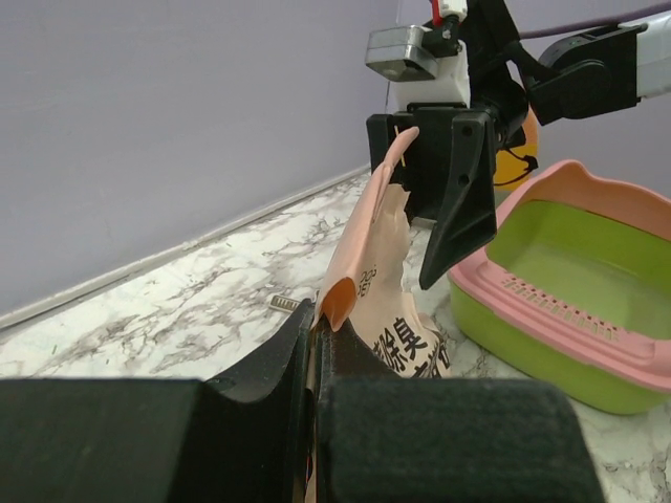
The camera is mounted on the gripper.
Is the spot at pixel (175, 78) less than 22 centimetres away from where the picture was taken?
no
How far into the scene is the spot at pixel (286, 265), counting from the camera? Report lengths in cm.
62.0
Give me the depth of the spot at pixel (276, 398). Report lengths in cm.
6.1
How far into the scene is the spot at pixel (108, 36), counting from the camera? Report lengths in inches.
18.2
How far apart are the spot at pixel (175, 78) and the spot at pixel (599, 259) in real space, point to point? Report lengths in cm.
69.9
